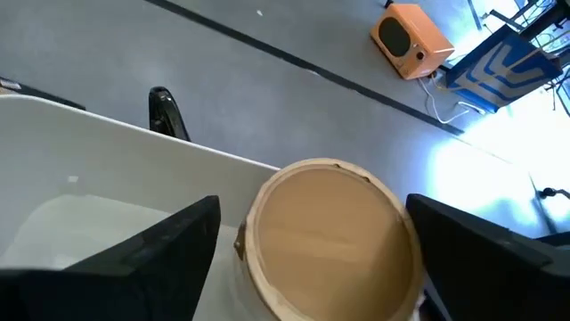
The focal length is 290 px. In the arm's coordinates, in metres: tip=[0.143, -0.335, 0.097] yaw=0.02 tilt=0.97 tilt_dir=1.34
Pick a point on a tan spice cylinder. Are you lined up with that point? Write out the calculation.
Tan spice cylinder: at (325, 234)
Going straight down, the gripper lands at: (311, 209)
Offset right in the picture ≈ 0.004 m
Offset up in the picture ≈ -0.009 m
Picture right, in the arm's axes = (cos(yaw), sin(yaw)) = (cos(0.02), sin(0.02)) = (1.000, 0.020)
Picture up, in the arm's axes = (-sin(yaw), cos(yaw)) = (-0.020, 1.000)
Move = offset right * picture right + offset up * picture up = 0.004 * (1.000, 0.020) + (-0.009) * (-0.020, 1.000) = (0.004, -0.009) m
Target = tip + move = (0.143, -0.335) + (0.004, -0.009) = (0.147, -0.344) m
Distance to move = sqrt(0.004^2 + (-0.009)^2) = 0.010 m
Lined up (within 0.02 m)? 0.010 < 0.02, so yes
